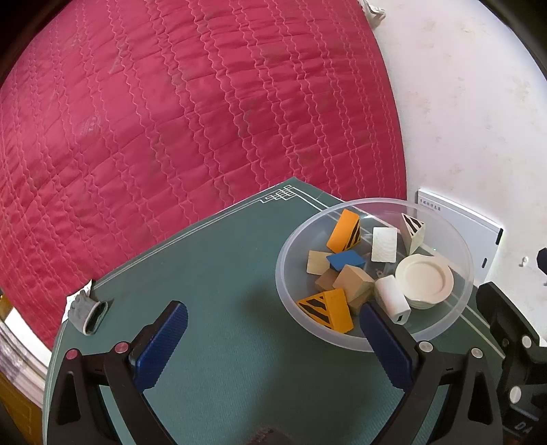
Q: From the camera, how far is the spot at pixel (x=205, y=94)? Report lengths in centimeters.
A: 37.5 centimeters
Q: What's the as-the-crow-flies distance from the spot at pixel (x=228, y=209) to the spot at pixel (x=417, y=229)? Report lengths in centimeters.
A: 40.5 centimeters
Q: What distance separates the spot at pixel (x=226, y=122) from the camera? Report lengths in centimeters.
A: 42.4 centimeters
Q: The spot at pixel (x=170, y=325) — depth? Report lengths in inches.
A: 3.4 inches
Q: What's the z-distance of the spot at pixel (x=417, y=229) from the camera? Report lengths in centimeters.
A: 21.1 centimeters
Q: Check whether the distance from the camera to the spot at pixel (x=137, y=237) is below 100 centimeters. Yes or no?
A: Yes
